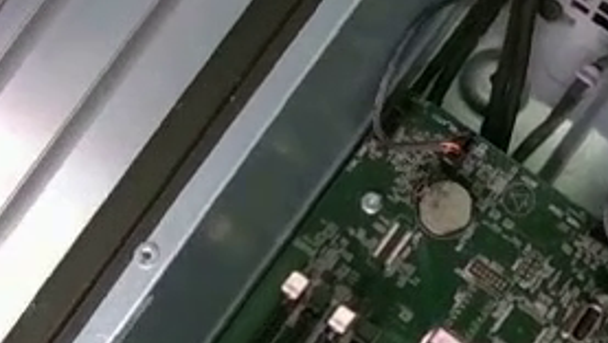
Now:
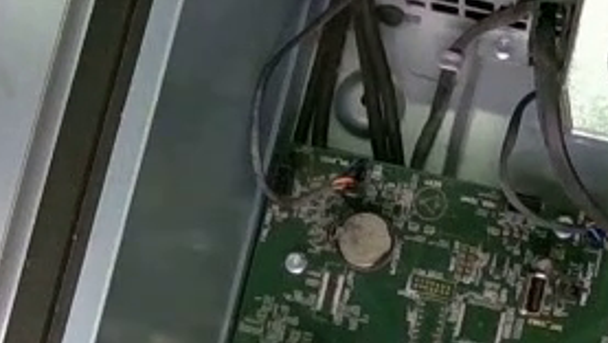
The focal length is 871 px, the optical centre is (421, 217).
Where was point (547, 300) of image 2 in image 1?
[593, 333]
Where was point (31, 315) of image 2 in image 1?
[163, 155]
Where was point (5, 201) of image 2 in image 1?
[118, 35]
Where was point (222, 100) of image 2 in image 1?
[384, 25]
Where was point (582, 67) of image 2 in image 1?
out of view
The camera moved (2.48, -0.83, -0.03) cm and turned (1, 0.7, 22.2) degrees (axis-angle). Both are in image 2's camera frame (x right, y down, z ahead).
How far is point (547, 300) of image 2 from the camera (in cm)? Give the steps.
Same point in image 1: (593, 333)
Lens distortion: small
With the camera's turn undone = (593, 333) rotated by (-1, -0.7, -22.2) degrees = (616, 276)
Disparity in x = 616 − 547 = 69 px
Pixels from centre = 616 − 421 = 195 px
Depth = (focal length × move right − pixels from centre × move ahead) ÷ disparity = (871 × 2.48 − 195 × (-0.03)) ÷ 69 = (2160.08 − (-5.85)) ÷ 69 = 2165.93 ÷ 69 = 31.4 cm
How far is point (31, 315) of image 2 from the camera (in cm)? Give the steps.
Same point in image 1: (163, 155)
Lens distortion: small
With the camera's turn undone = (163, 155) rotated by (-1, -0.7, -22.2) degrees = (150, 274)
Disparity in x = 150 − 31 = 119 px
Pixels from centre = 150 − 421 = -271 px
Depth = (focal length × move right − pixels from centre × move ahead) ÷ disparity = (871 × 2.48 − (-271) × (-0.03)) ÷ 119 = (2160.08 − 8.13) ÷ 119 = 2151.95 ÷ 119 = 18.1 cm
